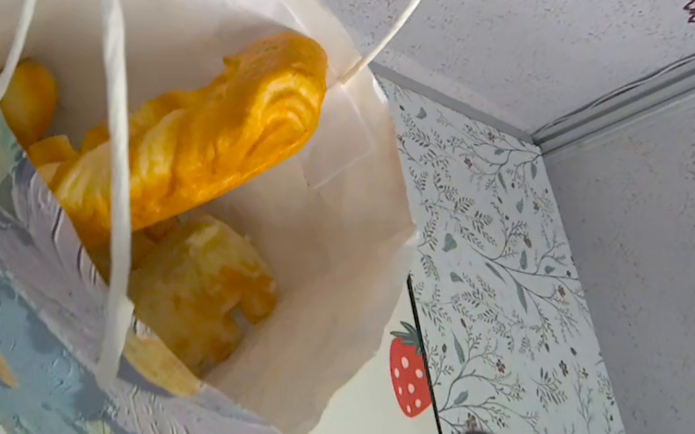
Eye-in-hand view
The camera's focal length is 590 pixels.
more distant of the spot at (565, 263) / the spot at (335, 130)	The spot at (565, 263).
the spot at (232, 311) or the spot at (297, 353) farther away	The spot at (232, 311).
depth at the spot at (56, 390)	23.5 centimeters.
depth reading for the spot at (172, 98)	25.2 centimeters.
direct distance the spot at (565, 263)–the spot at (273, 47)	77.8 centimeters.
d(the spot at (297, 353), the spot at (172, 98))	11.4 centimeters.
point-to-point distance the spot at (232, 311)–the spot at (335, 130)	9.6 centimeters.
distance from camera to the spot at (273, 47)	25.7 centimeters.
